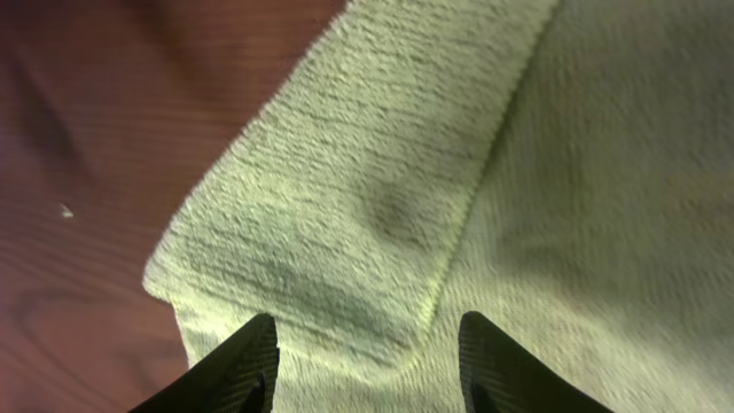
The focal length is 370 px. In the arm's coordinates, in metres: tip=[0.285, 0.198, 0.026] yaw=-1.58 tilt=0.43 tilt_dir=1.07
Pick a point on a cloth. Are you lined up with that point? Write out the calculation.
Cloth: at (592, 258)
Spot straight below the gripper: (404, 283)
Error right in the picture ≈ 0.055 m
Error up in the picture ≈ 0.017 m
Picture right, in the arm's axes = (cos(yaw), sin(yaw)) = (cos(-1.58), sin(-1.58)) = (-0.009, -1.000)
Picture up, in the arm's axes = (-sin(yaw), cos(yaw)) = (1.000, -0.009)
Move = error right × picture right + error up × picture up = 0.055 × (-0.009, -1.000) + 0.017 × (1.000, -0.009) = (0.017, -0.055) m
Target = tip + move = (0.285, 0.198) + (0.017, -0.055) = (0.302, 0.143) m
Length of the move = √(0.017² + (-0.055)²) = 0.058 m
Lined up (within 0.02 m)? 0.058 ≥ 0.02, so no
